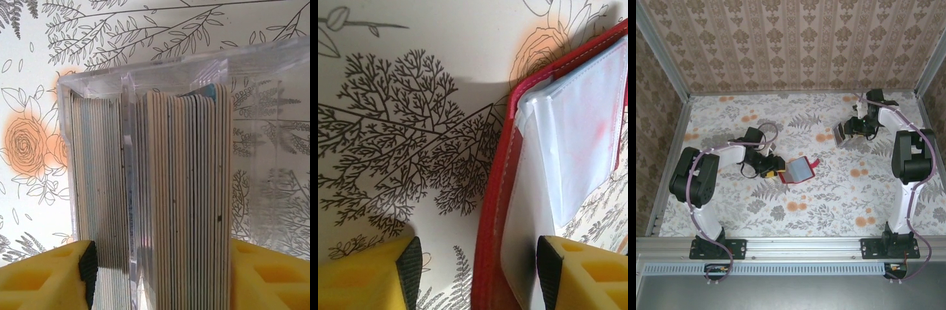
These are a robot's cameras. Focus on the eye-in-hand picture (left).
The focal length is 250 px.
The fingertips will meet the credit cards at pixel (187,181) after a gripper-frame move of 9 mm to the right, 36 mm up and 11 mm back.
